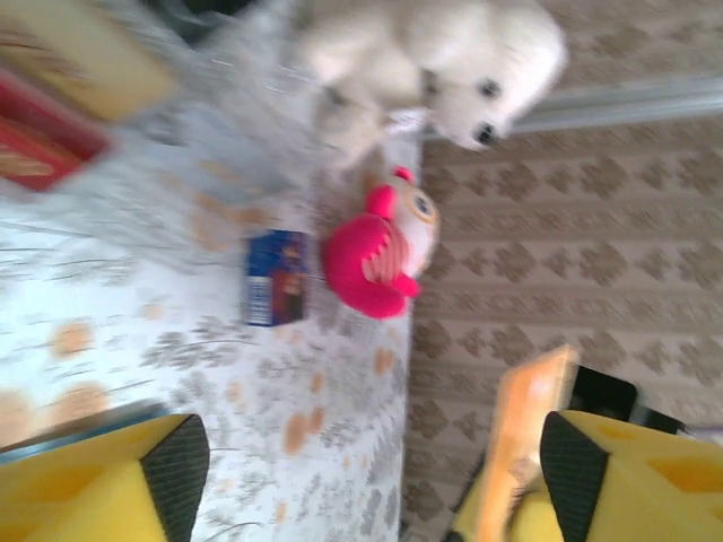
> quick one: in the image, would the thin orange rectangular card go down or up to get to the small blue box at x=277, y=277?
up
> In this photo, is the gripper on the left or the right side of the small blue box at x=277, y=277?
right
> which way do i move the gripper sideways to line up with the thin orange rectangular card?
right
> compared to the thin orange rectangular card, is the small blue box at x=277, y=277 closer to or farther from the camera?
farther
